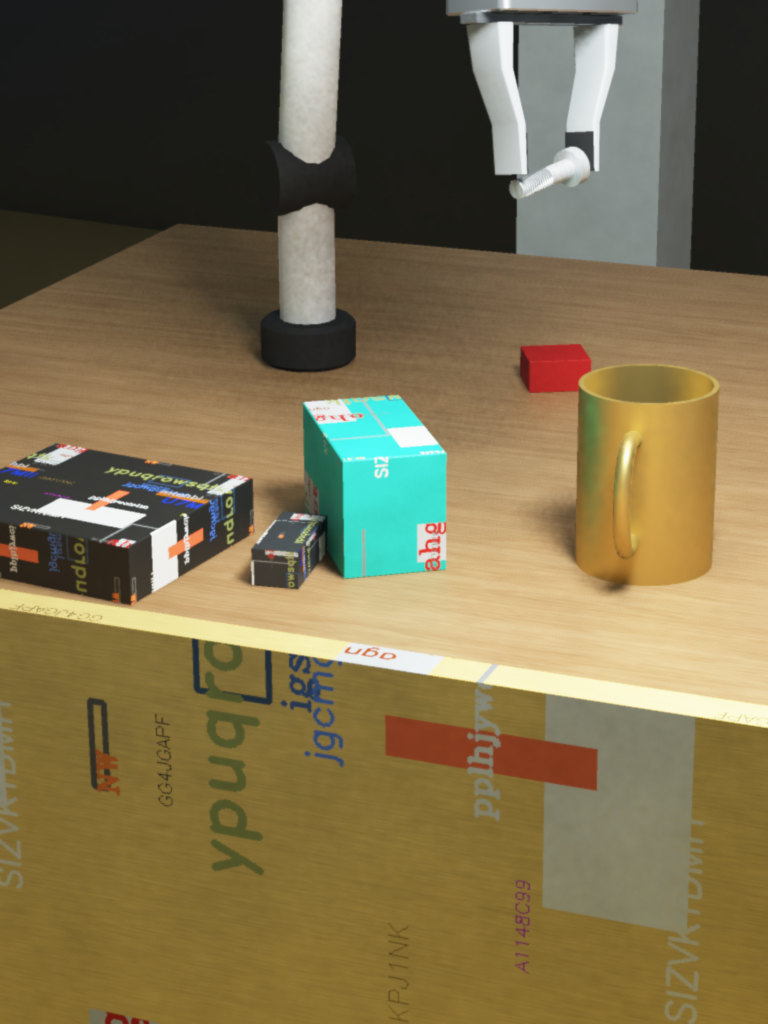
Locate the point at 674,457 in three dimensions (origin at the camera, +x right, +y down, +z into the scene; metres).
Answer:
(0.169, -0.032, 1.434)

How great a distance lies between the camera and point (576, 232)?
114.55 inches

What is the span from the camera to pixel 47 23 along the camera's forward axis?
16.370 feet

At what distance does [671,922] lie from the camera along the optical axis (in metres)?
1.032

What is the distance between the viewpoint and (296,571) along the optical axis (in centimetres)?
145.4

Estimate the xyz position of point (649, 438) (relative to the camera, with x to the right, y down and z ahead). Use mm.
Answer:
(154, -43, 1428)

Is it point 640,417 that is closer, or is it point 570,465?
point 640,417

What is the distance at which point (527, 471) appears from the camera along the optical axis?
1658 mm

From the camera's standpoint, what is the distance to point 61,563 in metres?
1.451

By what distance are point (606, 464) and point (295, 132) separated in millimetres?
496

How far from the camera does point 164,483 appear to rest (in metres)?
1.527

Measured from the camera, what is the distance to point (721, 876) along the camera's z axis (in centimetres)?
101.6

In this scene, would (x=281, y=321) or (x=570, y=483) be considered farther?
(x=281, y=321)

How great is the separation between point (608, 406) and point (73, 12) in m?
3.719

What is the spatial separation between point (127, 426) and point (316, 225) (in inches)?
8.87

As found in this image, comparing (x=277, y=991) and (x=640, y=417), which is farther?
(x=640, y=417)

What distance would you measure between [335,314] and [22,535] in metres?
0.503
